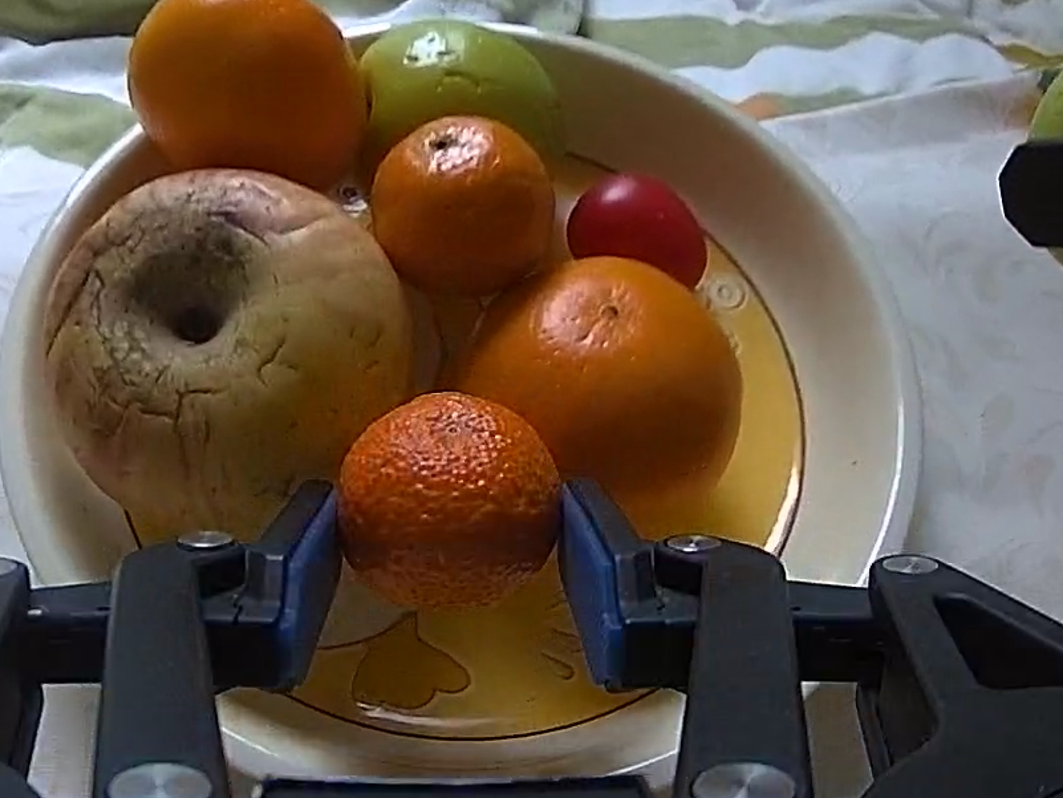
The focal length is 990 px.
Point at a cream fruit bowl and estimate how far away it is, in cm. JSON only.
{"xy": [865, 361], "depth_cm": 20.8}
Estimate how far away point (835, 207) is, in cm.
22.6
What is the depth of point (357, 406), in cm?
16.6
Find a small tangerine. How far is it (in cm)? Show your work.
Location: (450, 498)
Edges: (339, 501), (559, 501)
Size in pixels = 559 − 339 = 220 px
True size ≈ 3.1 cm
Distance from the camera = focal length × true size ÷ size in pixels = 990 × 3.1 ÷ 220 = 13.9 cm
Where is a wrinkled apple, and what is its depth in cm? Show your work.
Location: (222, 341)
Edges: (68, 448), (374, 238)
Size in pixels = √((374 − 68)² + (448 − 238)²) = 371 px
True size ≈ 6.7 cm
Distance from the camera = focal length × true size ÷ size in pixels = 990 × 6.7 ÷ 371 = 17.9 cm
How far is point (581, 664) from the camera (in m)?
0.185
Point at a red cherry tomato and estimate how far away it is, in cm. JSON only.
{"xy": [636, 229], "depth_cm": 22.6}
